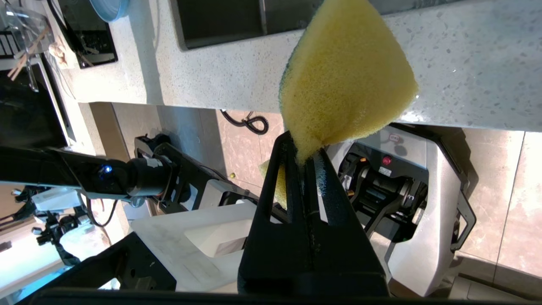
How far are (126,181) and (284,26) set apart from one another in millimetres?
462

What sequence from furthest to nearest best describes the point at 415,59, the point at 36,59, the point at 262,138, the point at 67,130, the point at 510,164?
the point at 262,138 → the point at 67,130 → the point at 36,59 → the point at 510,164 → the point at 415,59

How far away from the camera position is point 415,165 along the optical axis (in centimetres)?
89.1

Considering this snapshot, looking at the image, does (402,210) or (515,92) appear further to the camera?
(402,210)

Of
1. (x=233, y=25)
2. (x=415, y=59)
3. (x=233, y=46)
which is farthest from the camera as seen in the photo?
(x=233, y=25)

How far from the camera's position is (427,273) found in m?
0.967

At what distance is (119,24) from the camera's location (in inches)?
24.56

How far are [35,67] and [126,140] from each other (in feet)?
8.068

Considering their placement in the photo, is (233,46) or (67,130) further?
(67,130)

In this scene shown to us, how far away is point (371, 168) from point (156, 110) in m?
2.213

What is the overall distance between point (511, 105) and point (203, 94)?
412mm

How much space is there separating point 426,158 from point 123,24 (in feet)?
3.003

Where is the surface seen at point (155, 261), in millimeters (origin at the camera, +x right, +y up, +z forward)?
(-119, -109, 280)

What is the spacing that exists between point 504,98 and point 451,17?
77 mm

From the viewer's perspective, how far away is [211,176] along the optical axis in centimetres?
58.5

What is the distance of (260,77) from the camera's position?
374 millimetres

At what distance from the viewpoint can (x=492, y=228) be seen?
3.361ft

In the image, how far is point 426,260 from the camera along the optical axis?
3.138ft

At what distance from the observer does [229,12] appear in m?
0.542

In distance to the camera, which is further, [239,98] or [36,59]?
[36,59]

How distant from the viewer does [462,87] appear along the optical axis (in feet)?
0.739

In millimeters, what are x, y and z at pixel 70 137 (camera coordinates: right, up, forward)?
(-948, 86, 1273)

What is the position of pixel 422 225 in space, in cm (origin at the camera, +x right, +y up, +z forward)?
(52.0, -24.0, 92.9)
